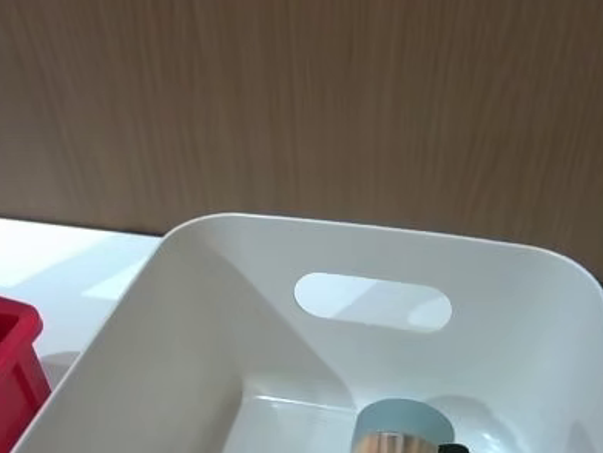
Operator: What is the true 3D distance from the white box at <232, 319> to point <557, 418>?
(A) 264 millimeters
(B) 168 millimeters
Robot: B
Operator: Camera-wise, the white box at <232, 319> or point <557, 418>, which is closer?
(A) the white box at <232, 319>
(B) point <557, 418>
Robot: B
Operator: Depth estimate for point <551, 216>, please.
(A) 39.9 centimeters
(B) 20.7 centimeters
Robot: A
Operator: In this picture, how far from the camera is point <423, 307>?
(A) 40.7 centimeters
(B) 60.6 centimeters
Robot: A
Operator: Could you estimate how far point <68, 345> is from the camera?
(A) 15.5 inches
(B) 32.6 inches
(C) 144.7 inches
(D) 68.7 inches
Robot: A
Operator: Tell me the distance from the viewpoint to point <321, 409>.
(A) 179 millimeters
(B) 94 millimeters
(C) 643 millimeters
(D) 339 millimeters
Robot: D
